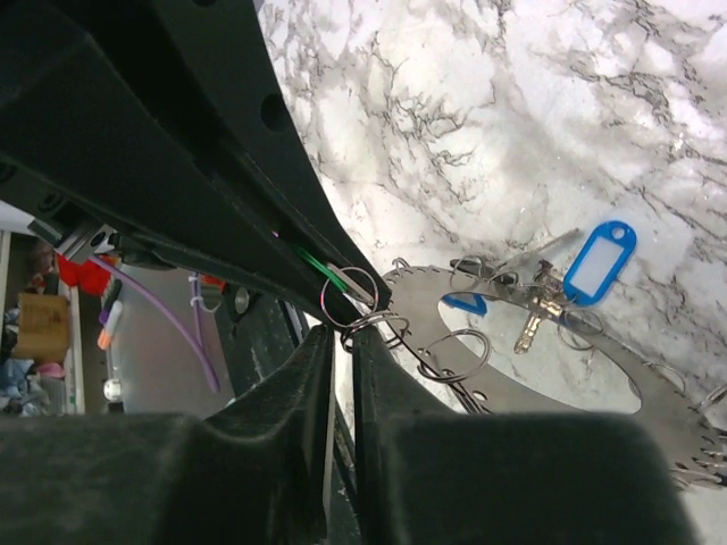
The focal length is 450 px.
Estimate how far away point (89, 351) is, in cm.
212.8
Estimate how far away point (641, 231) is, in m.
0.224
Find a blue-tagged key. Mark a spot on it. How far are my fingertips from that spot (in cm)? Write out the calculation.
Where the fingertips would meet: pixel (349, 334), depth ≈ 14.9 cm
Blue-tagged key: pixel (609, 246), depth ≈ 23.4 cm
Ahead = object depth - fingertip depth = 23.4 - 14.9 = 8.5 cm
Right of the fingertips ≈ 13.4 cm
Down from the fingertips ≈ -3.5 cm
Distance = √(ahead² + right² + down²) = √(8.5² + 13.4² + (-3.5)²) = 16.2 cm
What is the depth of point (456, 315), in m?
0.301
